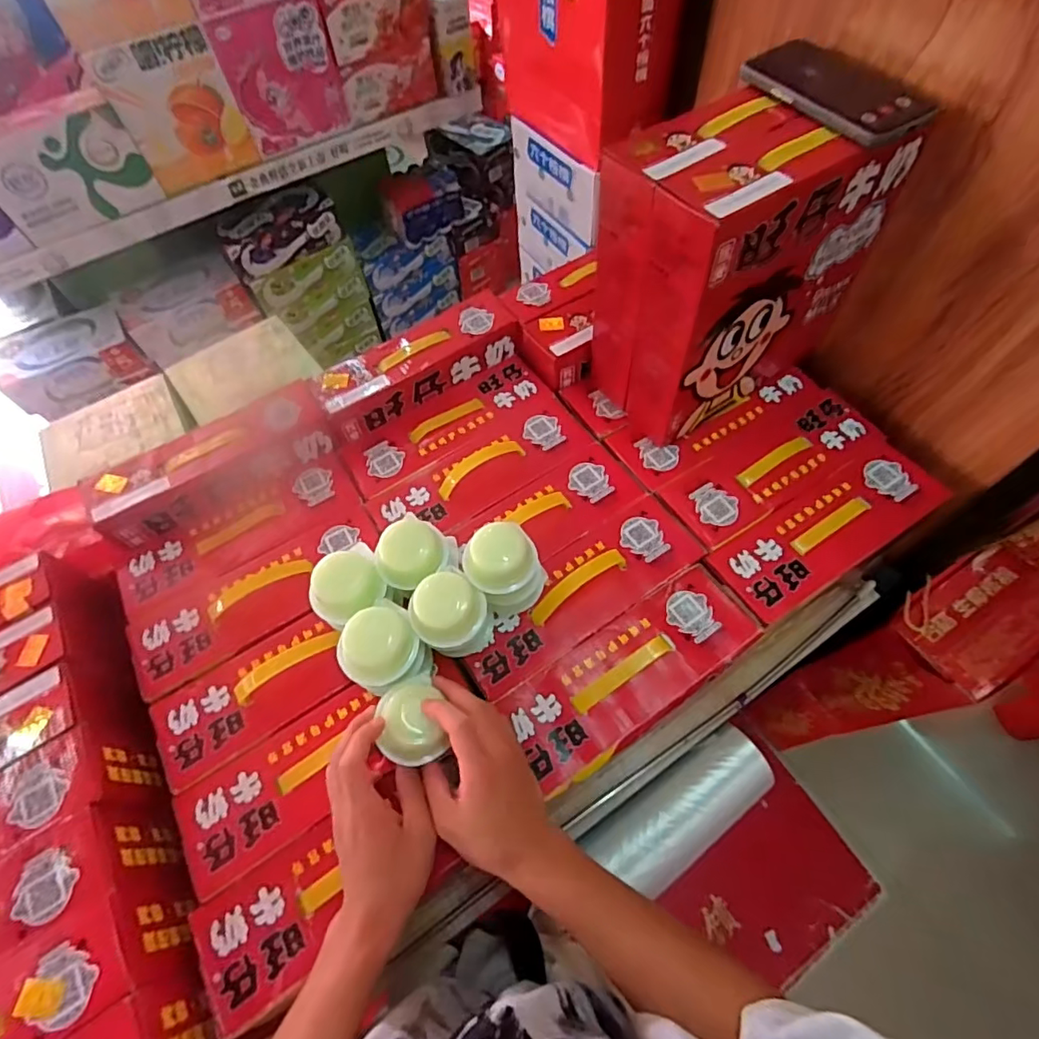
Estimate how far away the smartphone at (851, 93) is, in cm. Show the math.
Opposite edges: (764, 51), (914, 131)
Actual size across the line of sight ≈ 14.9 cm
Size in the image = √((914 - 764)² + (131 - 51)²) = 170 px
Focal length ≈ 540 px
Distance from the camera = focal length × actual size / size in the image = 540 × 14.9 / 170 = 47.3 cm
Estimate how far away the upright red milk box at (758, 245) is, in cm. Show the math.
Opposite edges: (739, 88), (739, 401)
Actual size across the line of sight ≈ 33.5 cm
Size in the image = 401 - 88 = 313 px
Distance from the camera = focal length × actual size / size in the image = 540 × 33.5 / 313 = 57.8 cm
